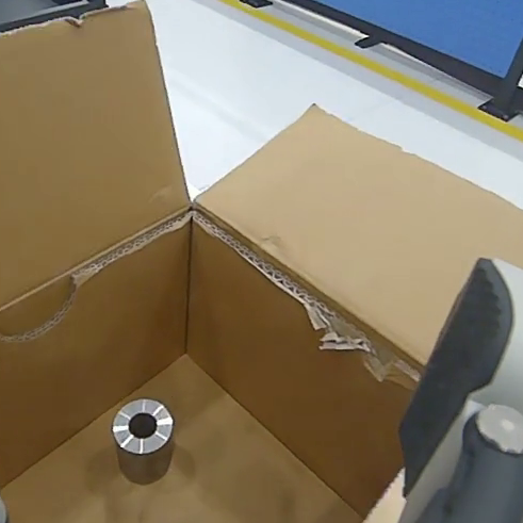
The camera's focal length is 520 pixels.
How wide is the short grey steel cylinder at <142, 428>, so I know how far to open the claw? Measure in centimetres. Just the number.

3.8

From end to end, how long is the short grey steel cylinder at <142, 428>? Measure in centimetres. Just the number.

5.6

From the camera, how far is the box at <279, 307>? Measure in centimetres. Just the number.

31.2

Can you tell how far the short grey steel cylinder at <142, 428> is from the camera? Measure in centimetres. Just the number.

35.2

